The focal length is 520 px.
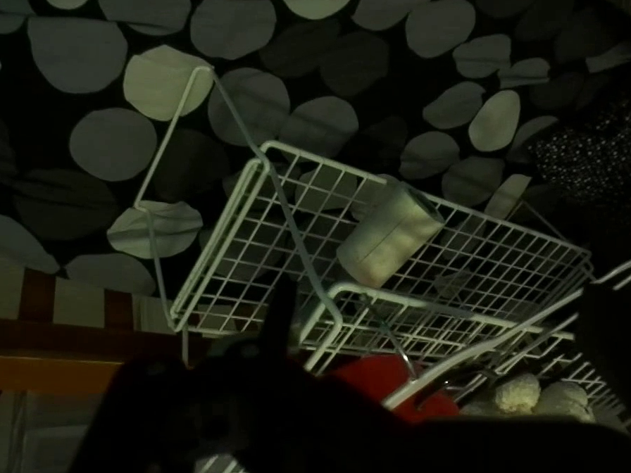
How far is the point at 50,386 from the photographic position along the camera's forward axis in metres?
0.638

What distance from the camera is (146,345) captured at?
2.271 feet

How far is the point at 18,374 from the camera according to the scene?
0.610m

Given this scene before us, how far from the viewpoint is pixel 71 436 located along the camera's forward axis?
1.775m

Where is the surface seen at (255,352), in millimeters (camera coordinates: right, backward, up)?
(-13, -114, -26)

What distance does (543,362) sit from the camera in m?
0.468

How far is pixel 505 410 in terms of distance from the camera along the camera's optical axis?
0.452 meters

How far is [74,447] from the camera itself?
1736 mm

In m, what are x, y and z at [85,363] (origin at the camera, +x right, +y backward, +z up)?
(-0.276, -0.633, -0.153)

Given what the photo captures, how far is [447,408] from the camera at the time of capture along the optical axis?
1.205 feet
